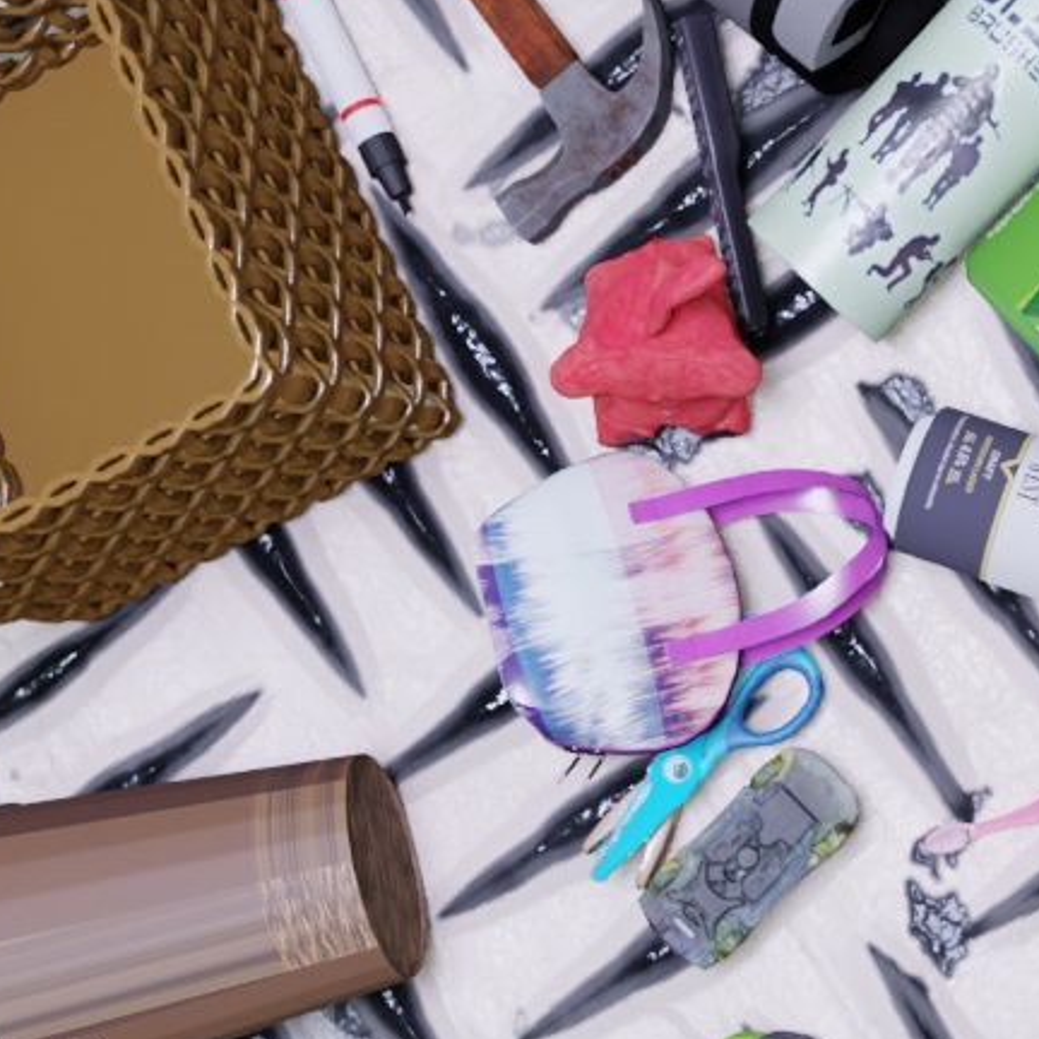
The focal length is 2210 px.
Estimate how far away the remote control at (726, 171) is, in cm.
95.3
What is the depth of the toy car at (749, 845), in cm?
94.9
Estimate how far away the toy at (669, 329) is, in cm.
91.5
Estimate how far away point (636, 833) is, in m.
0.955
